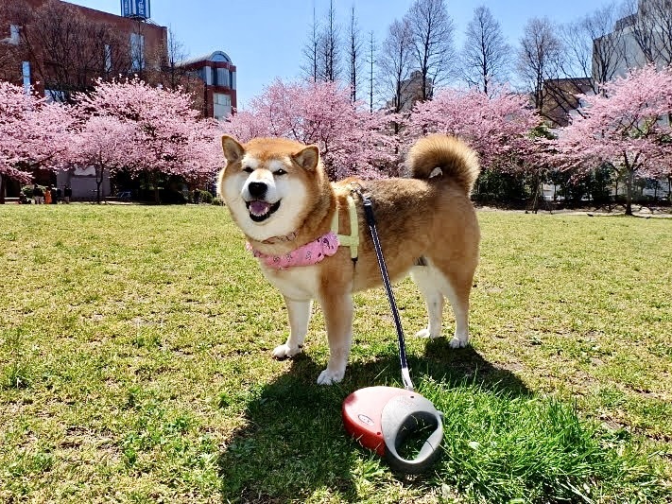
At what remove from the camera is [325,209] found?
10.0ft

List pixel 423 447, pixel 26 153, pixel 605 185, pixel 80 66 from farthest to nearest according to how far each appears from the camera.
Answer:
1. pixel 80 66
2. pixel 605 185
3. pixel 26 153
4. pixel 423 447

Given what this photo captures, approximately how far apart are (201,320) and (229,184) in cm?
192

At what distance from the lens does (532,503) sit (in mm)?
1922

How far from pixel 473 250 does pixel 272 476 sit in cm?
235

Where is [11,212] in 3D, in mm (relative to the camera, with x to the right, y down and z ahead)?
(-8129, -997, 11732)

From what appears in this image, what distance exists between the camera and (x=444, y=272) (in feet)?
11.9

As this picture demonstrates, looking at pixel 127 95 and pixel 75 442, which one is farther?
pixel 127 95

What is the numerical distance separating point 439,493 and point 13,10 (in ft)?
151

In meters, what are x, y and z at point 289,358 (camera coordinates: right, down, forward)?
(-0.35, 0.82, 3.55)

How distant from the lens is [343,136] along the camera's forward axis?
87.2 ft

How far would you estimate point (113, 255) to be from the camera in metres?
6.87

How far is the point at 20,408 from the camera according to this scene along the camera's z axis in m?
2.67

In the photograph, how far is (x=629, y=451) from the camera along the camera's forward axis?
2196 mm

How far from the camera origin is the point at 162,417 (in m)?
2.59

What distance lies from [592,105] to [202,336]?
33046 millimetres

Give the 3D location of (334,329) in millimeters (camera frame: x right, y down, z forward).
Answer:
(-11, 519, 3093)

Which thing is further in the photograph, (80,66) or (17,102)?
(80,66)

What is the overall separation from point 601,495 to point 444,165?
2616 mm

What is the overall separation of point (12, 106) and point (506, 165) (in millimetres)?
30641

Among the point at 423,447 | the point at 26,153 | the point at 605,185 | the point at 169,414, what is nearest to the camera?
the point at 423,447

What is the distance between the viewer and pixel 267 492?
2.03 metres

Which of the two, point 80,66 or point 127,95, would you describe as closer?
point 127,95
